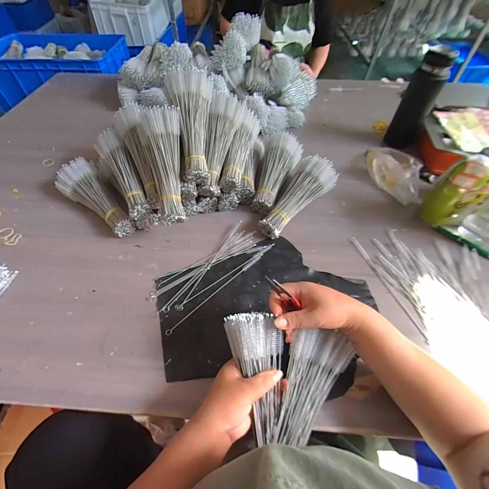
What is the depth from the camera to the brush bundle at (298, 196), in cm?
57.9
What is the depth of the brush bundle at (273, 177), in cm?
62.6
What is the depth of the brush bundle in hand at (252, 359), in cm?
34.8
